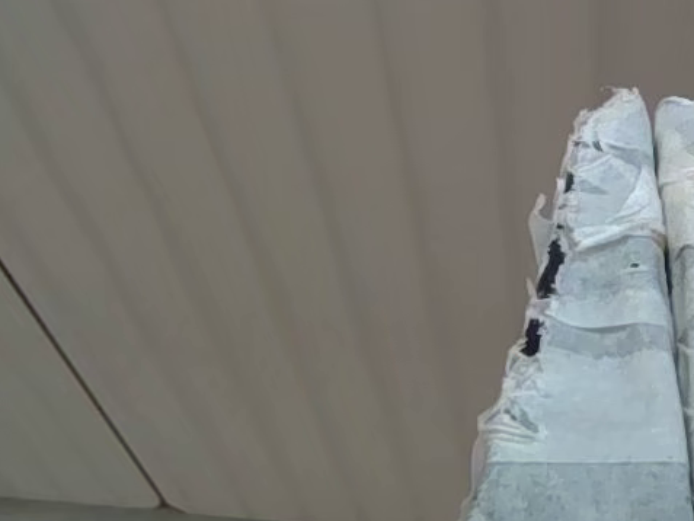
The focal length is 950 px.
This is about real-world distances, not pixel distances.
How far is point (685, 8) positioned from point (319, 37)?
148mm

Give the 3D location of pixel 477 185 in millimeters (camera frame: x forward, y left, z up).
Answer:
(433, -61, 34)

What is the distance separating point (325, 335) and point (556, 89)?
0.772 ft

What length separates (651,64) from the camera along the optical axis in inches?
13.97

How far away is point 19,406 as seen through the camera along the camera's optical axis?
0.728 metres

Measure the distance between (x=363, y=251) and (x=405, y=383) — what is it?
0.121m

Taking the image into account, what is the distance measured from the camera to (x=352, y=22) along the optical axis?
0.381 m

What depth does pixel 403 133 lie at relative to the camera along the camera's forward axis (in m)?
0.421

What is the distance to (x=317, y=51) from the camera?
39.8 centimetres

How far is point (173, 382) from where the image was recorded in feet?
2.119

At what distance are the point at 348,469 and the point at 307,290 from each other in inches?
7.97

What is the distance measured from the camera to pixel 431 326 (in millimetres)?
529

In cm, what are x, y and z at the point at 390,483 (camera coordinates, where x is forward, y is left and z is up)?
(69.0, -3.4, -15.6)

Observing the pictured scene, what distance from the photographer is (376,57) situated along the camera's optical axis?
391 mm

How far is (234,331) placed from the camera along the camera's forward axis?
0.581 m

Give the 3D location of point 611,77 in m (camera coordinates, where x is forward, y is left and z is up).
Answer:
(0.365, -0.106, 0.073)

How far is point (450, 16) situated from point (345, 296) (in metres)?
0.201
